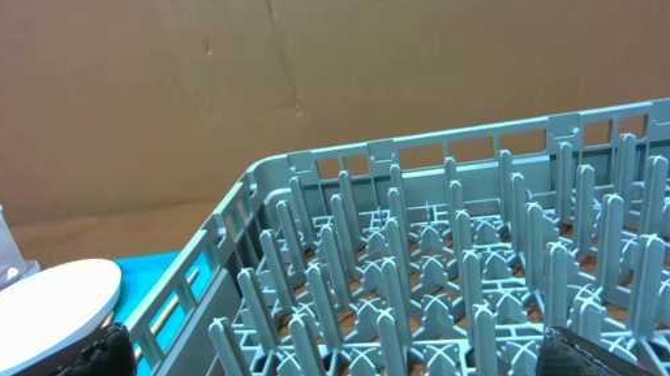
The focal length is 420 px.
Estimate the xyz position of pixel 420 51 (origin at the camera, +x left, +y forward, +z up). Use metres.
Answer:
(-0.108, 0.539, 0.174)

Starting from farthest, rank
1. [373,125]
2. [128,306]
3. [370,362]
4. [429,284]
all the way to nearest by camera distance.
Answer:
[373,125] → [128,306] → [429,284] → [370,362]

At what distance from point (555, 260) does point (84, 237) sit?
679 mm

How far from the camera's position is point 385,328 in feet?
0.786

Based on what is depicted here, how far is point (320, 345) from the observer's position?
0.333 metres

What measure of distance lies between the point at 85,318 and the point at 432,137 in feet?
1.323

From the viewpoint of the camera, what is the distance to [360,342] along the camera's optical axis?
13.05 inches

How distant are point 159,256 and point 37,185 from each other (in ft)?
1.266

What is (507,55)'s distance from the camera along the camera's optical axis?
526mm

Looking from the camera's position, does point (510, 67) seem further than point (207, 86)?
No

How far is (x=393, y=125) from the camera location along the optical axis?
0.588 meters

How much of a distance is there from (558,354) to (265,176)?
0.415 meters

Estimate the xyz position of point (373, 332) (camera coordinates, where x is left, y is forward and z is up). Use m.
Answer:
(-0.030, 0.332, -0.114)

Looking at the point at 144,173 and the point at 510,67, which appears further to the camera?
the point at 144,173

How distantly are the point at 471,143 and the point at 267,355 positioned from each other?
1.229ft

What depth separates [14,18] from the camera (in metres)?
0.609

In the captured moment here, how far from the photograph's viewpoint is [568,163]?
422 mm

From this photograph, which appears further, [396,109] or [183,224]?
[183,224]

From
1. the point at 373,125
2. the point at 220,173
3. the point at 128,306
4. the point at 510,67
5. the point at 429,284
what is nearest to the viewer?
the point at 429,284

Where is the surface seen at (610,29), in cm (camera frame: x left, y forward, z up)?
(-32.4, 49.6, 18.7)

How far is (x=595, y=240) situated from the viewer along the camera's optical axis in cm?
37.8

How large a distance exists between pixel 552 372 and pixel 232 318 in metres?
0.322

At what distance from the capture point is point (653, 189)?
0.345 meters
